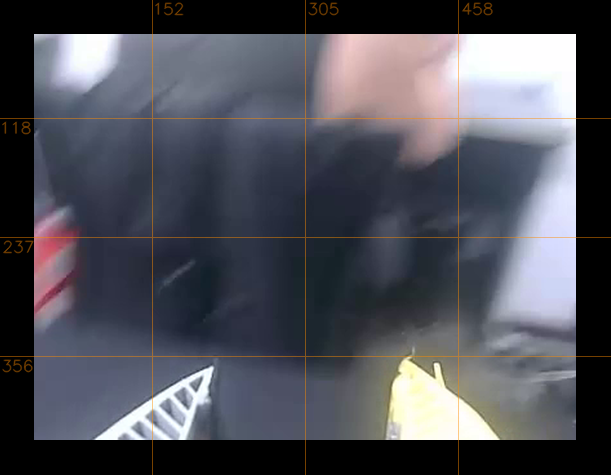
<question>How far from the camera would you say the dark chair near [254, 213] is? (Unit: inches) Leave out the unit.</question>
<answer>26.2</answer>
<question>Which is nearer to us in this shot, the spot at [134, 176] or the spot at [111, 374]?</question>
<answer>spot at [111, 374]</answer>
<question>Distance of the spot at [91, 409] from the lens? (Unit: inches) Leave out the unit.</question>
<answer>18.9</answer>
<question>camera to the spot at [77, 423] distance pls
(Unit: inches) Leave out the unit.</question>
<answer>18.3</answer>
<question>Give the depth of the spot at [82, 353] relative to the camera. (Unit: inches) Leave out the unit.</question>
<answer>21.7</answer>
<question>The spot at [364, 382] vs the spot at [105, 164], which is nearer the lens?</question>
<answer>spot at [364, 382]</answer>
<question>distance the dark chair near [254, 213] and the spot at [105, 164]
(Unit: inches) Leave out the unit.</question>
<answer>7.7</answer>
